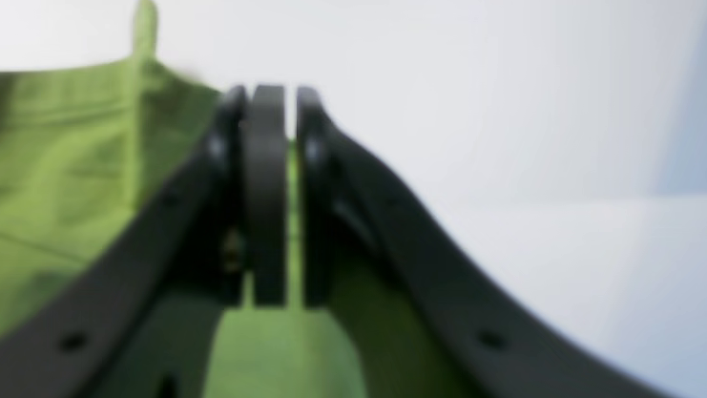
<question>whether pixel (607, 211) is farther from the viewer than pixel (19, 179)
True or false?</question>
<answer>True.</answer>
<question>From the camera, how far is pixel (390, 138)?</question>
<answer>20.7 cm.</answer>
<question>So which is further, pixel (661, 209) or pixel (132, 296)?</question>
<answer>Pixel (661, 209).</answer>
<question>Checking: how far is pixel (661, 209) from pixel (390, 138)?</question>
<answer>12.6 cm.</answer>
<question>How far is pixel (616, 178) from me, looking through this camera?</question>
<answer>23.8 cm.</answer>
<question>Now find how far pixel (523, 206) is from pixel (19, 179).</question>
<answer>18.8 cm.</answer>
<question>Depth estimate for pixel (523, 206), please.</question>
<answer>22.2 cm.</answer>
